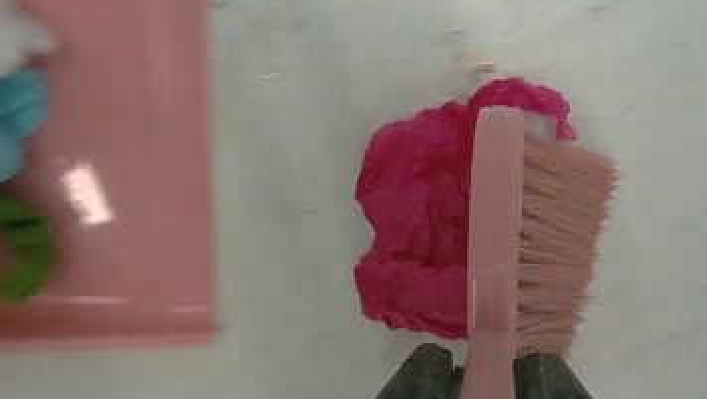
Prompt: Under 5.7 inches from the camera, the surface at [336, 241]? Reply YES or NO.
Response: NO

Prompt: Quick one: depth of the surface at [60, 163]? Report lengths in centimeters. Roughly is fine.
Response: Approx. 27 centimeters

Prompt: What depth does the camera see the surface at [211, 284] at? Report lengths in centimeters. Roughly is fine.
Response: Approx. 28 centimeters

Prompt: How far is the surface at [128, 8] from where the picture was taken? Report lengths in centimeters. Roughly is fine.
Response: Approx. 26 centimeters

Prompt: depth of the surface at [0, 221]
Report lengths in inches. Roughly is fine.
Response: Approx. 10 inches

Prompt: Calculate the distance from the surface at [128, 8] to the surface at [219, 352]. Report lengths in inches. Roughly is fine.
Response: Approx. 4 inches

